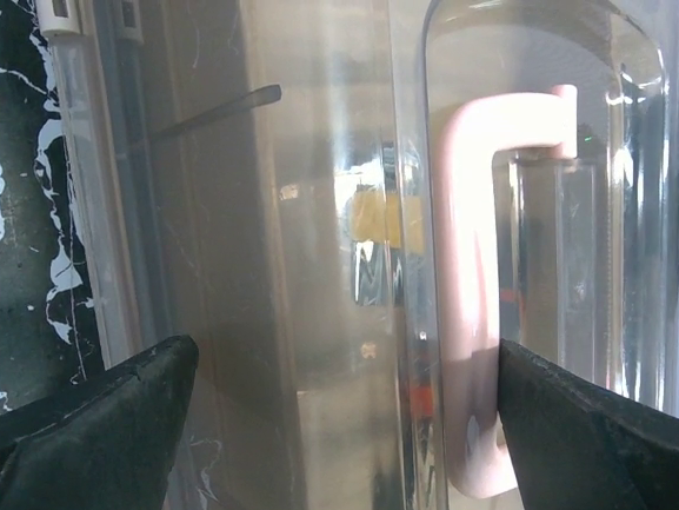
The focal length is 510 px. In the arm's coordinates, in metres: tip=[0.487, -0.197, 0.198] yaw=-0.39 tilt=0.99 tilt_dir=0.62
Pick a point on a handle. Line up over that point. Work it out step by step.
Handle: pixel (472, 293)
Where the gripper would land: (341, 348)
Offset right in the picture ≈ 0.020 m
Offset up in the picture ≈ 0.018 m
Picture right, in the arm's axes = (cos(yaw), sin(yaw)) = (cos(-0.39), sin(-0.39)) = (0.925, -0.380)
Picture up, in the arm's axes = (-sin(yaw), cos(yaw)) = (0.380, 0.925)
Move = offset right × picture right + offset up × picture up = 0.020 × (0.925, -0.380) + 0.018 × (0.380, 0.925) = (0.025, 0.009) m
New position = tip + move = (0.487, -0.197) + (0.025, 0.009) = (0.512, -0.188) m
Distance to move = √(0.025² + 0.009²) = 0.027 m
Already lined up (within 0.02 m)? 0.027 ≥ 0.02, so no
